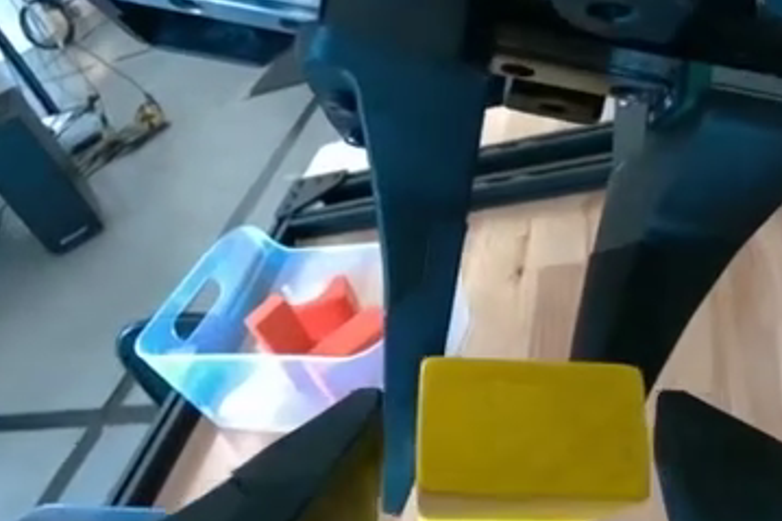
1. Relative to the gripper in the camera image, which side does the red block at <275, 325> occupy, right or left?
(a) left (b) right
(a)
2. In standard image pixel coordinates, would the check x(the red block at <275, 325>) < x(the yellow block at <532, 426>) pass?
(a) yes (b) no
(a)
